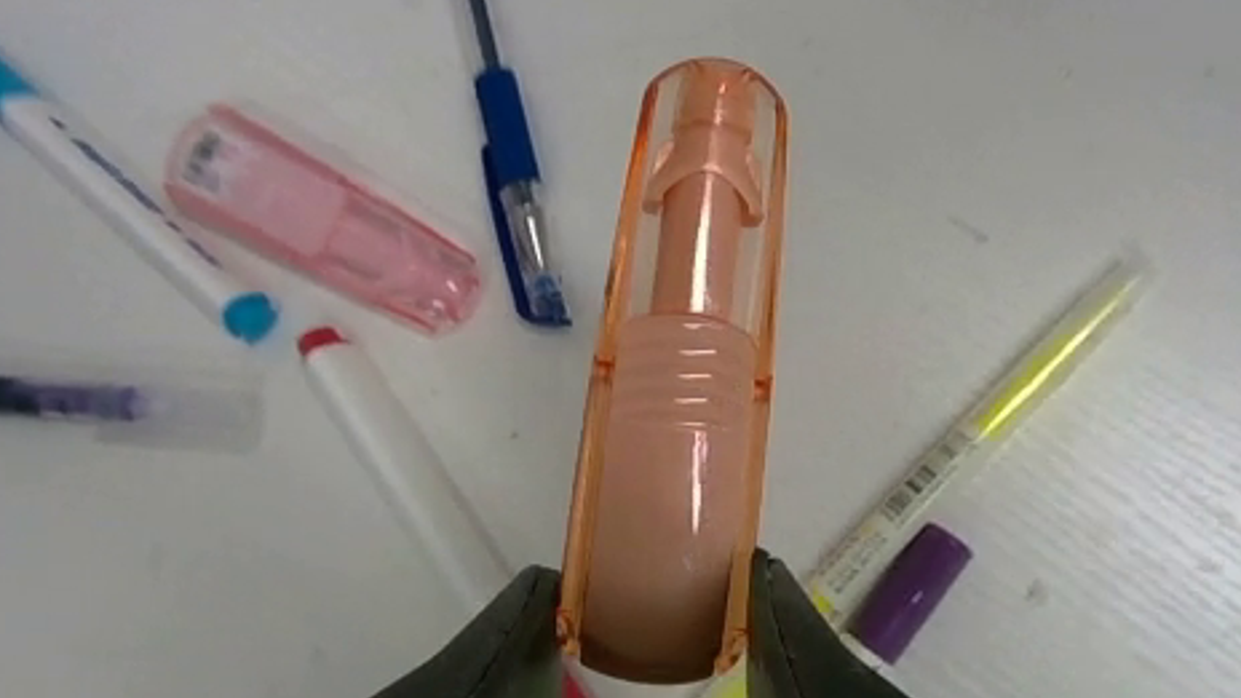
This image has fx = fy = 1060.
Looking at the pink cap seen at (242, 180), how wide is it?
1 inch.
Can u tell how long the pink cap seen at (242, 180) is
3 inches.
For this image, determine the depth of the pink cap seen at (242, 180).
10 inches.
